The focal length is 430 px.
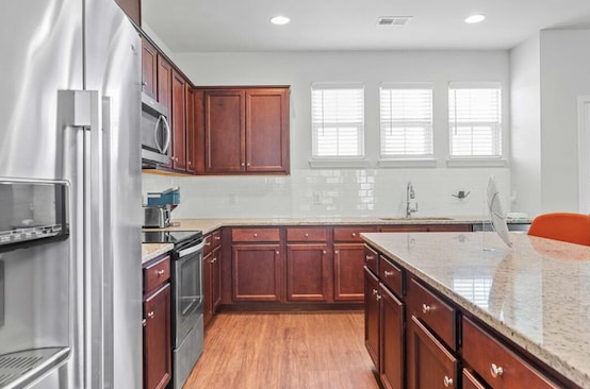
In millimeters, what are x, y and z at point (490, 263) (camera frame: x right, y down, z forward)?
(782, 275, 1720)

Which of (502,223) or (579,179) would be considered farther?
(579,179)

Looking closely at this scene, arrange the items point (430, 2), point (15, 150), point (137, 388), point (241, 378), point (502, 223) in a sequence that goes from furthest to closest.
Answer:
point (430, 2) > point (241, 378) > point (502, 223) > point (137, 388) > point (15, 150)

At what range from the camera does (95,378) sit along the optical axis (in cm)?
106

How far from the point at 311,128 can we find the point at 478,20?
6.53 feet

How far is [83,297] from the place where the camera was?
102cm

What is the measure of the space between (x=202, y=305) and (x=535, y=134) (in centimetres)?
375

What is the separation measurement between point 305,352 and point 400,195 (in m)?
2.40

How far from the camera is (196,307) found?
9.70 ft

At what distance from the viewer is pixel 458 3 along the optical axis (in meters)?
3.70

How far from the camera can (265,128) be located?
4510 mm

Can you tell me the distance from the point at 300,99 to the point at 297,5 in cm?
133

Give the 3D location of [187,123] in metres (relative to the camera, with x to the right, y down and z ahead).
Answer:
(-1.06, -0.70, 4.21)

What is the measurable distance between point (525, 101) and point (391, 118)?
4.69 ft

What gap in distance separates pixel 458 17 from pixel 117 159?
3745mm

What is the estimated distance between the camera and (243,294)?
4.22 meters

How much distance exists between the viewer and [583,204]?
443cm

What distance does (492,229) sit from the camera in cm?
209

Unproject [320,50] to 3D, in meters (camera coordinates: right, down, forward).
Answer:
(0.28, -1.64, 4.83)

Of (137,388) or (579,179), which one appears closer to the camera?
(137,388)

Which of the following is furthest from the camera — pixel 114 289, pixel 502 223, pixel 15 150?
pixel 502 223

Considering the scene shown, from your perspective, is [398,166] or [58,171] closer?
[58,171]

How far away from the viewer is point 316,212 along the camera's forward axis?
492cm
